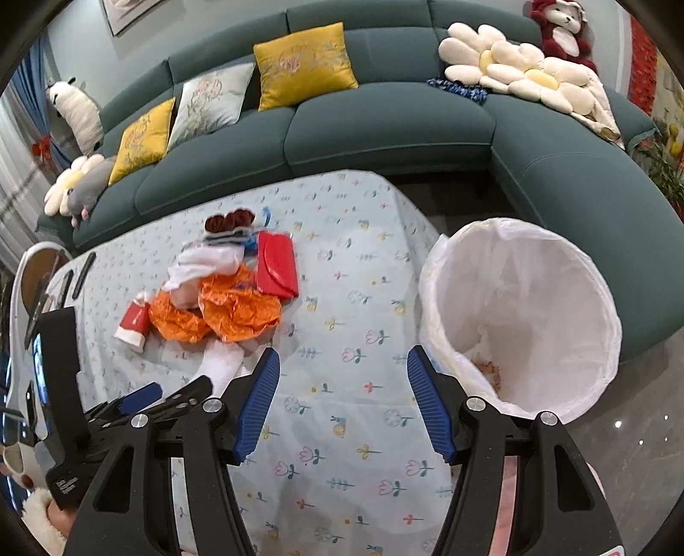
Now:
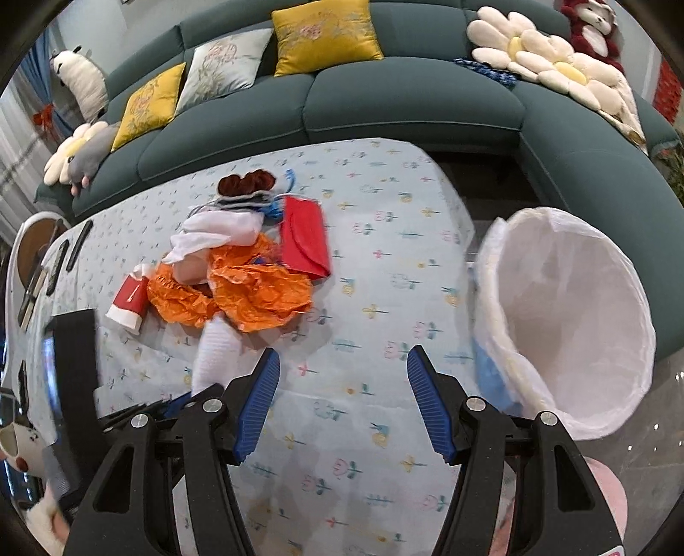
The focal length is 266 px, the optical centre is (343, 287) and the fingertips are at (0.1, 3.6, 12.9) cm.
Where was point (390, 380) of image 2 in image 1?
[347, 379]
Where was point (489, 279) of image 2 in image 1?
[428, 290]
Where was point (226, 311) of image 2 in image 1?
[213, 327]
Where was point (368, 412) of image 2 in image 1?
[329, 407]
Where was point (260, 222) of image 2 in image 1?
[241, 254]
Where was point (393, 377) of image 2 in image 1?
[350, 377]
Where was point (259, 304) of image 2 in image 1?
[238, 321]
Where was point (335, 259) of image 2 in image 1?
[302, 282]
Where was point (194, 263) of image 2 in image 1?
[187, 290]
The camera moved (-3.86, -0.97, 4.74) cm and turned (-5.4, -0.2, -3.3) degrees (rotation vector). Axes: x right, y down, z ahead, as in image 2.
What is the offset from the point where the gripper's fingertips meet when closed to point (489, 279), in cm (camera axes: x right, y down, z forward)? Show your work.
Match in image 1: (428, 290)
Lens distortion: too large to triangulate
Depth by eye ≈ 19.6 cm
Right of the camera ≈ 12.1 cm
Down from the camera ≈ -0.7 cm
Offset = (right, down, depth) − fingertips = (12.1, -0.7, 19.6) − (0.1, 3.6, 12.9) = (12.0, -4.3, 6.7) cm
Is that point where the fingertips would close? no
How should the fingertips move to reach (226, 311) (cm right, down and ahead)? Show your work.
Match in image 1: (213, 327)
Lens distortion: too large to triangulate
Depth by eye ≈ 19.8 cm
Right of the camera ≈ -9.4 cm
Down from the camera ≈ 1.9 cm
Offset = (right, down, depth) − fingertips = (-9.4, 1.9, 19.8) − (0.1, 3.6, 12.9) = (-9.5, -1.7, 6.9) cm
Is that point where the fingertips would close? no
